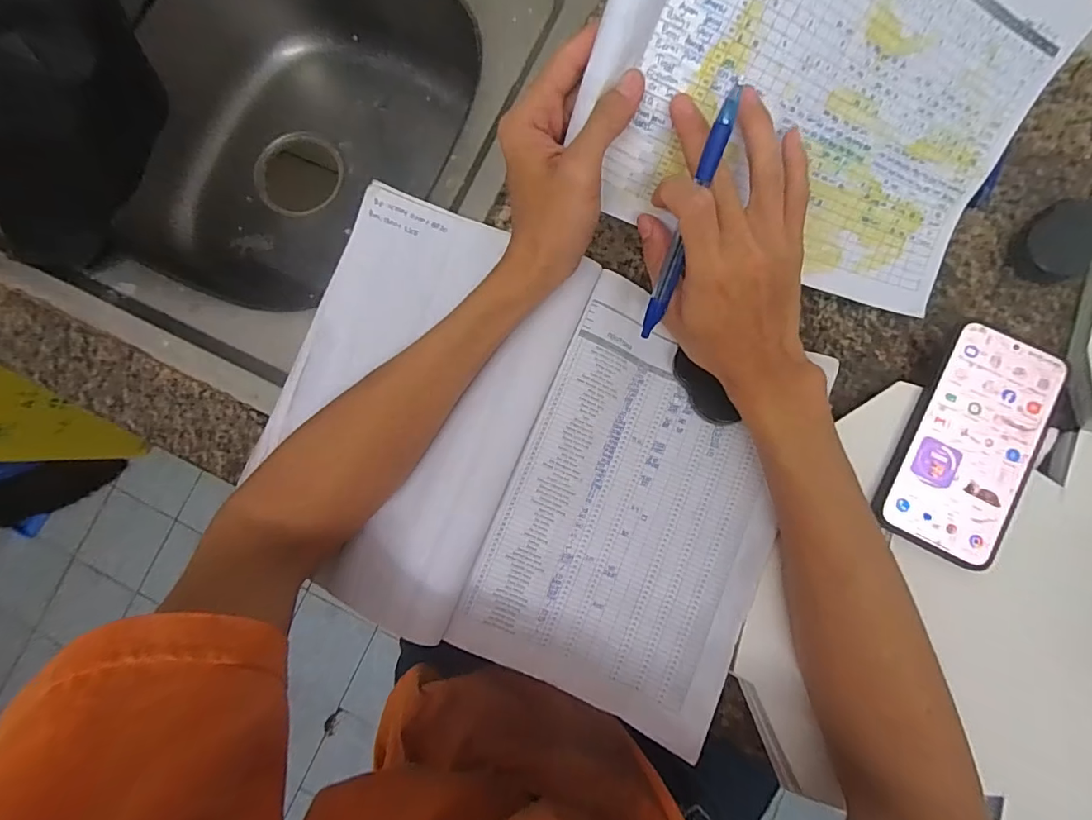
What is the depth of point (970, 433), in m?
0.34
